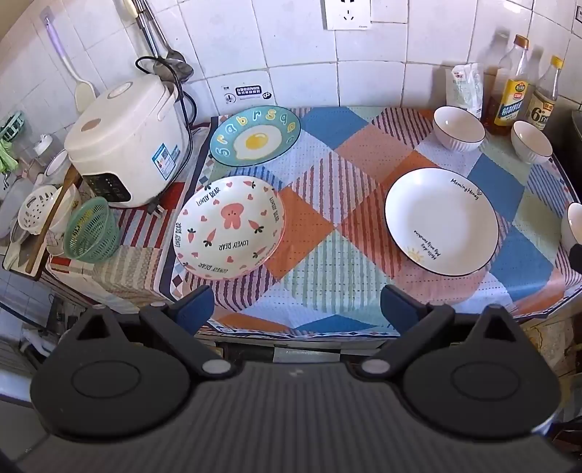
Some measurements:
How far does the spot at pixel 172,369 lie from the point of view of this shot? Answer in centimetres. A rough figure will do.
Close to 6 centimetres.
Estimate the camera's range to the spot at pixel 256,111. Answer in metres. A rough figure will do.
That's 0.56 metres.
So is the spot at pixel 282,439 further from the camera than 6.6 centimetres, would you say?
No.
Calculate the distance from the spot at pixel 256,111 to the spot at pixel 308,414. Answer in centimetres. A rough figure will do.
Approximately 61 centimetres.
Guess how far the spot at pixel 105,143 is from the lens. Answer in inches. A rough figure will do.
About 15 inches from the camera.
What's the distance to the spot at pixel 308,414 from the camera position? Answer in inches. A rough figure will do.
Looks like 2 inches.
